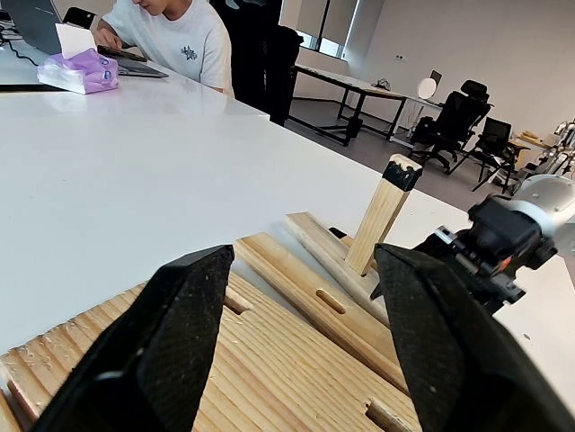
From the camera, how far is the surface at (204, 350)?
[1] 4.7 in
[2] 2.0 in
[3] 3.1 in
3
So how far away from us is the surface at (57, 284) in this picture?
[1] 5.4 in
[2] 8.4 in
2
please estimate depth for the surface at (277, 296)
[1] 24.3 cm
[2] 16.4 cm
1
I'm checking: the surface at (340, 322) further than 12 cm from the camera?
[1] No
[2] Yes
2
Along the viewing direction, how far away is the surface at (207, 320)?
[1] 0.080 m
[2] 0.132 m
1
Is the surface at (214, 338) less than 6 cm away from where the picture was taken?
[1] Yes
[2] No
2
